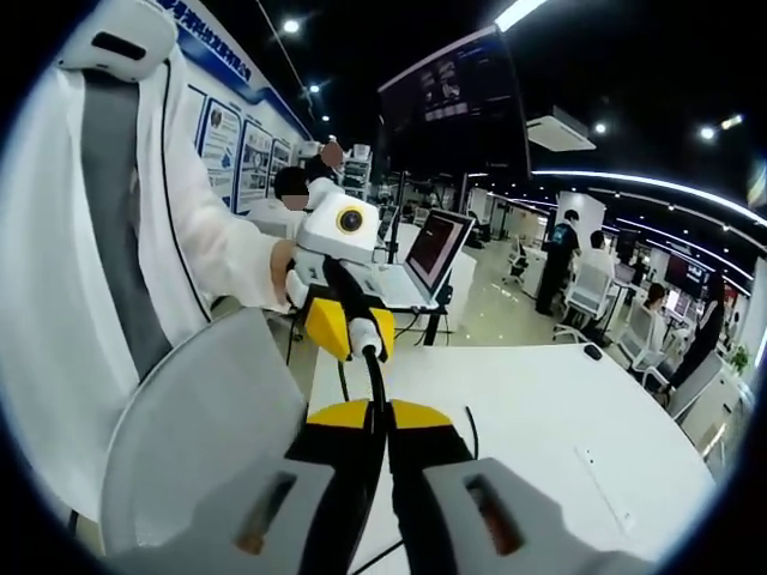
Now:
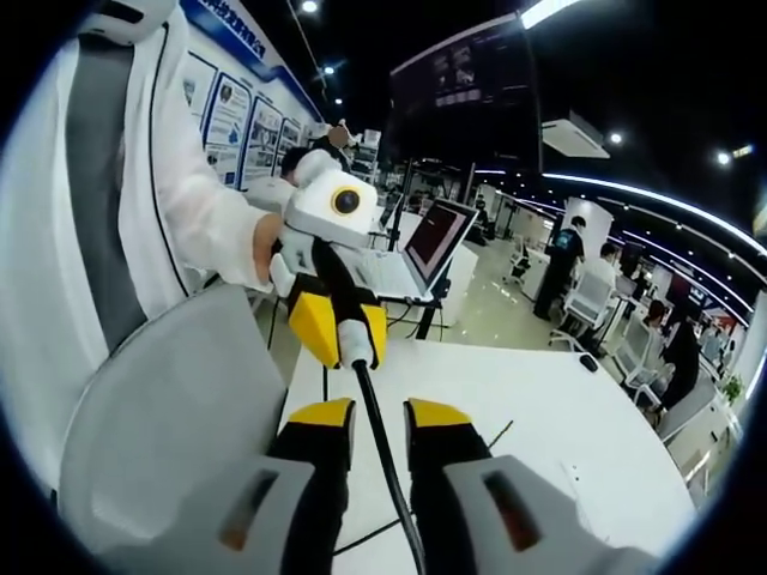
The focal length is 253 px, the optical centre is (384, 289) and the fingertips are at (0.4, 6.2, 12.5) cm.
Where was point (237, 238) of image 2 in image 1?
[254, 265]
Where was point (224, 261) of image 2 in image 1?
[243, 286]
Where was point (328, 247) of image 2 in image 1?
[338, 264]
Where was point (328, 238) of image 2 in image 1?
[338, 256]
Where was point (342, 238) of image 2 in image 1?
[350, 255]
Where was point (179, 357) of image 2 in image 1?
[207, 379]
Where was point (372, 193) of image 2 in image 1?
[374, 212]
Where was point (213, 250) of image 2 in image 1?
[232, 277]
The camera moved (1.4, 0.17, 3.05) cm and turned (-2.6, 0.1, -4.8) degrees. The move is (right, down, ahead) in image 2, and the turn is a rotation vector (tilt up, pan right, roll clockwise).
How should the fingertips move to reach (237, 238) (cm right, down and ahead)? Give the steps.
Same point in image 1: (254, 265)
Lens distortion: too large to triangulate
Depth ≈ 24.7 cm
Right of the camera ≈ -16.5 cm
Down from the camera ≈ -5.7 cm
Offset = (right, down, depth) - fingertips = (-16.5, -5.7, 24.7) - (0.4, 6.2, 12.5) = (-16.9, -11.9, 12.2) cm
Between the fingers? no
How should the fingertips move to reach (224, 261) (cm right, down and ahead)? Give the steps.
Same point in image 1: (243, 286)
Lens distortion: too large to triangulate
Depth ≈ 25.6 cm
Right of the camera ≈ -19.0 cm
Down from the camera ≈ -3.2 cm
Offset = (right, down, depth) - fingertips = (-19.0, -3.2, 25.6) - (0.4, 6.2, 12.5) = (-19.4, -9.4, 13.1) cm
Between the fingers? no
